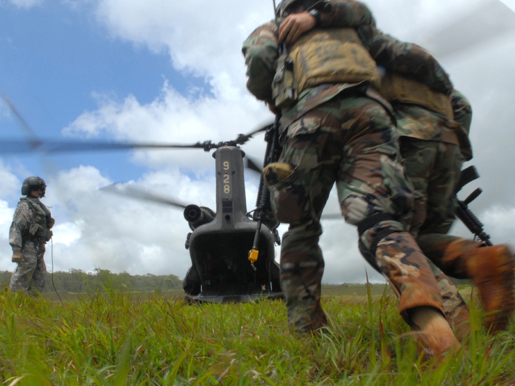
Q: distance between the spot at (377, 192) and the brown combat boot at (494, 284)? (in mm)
About 456 mm

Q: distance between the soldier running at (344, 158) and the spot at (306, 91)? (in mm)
About 295 mm

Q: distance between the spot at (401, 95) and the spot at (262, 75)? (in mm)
About 612 mm

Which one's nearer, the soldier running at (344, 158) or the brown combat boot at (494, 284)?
The brown combat boot

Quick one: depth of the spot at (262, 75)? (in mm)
About 2287 mm

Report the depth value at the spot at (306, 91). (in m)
About 2.042 m

